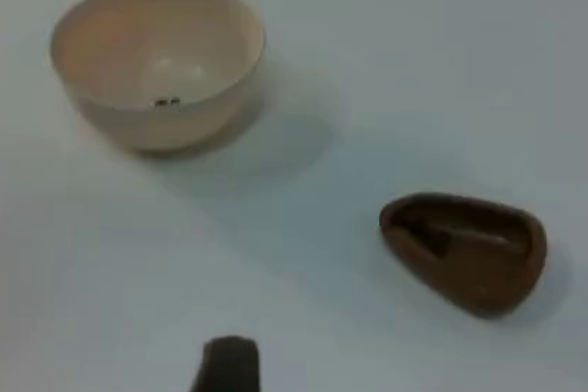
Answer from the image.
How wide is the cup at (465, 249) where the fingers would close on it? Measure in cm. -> Roughly 9.0 centimetres.
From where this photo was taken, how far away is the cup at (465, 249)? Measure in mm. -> Estimated at 521 millimetres.
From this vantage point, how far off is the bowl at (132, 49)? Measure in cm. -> Close to 64.5 centimetres.
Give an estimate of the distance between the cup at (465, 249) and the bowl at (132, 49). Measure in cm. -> My estimate is 27.9 centimetres.
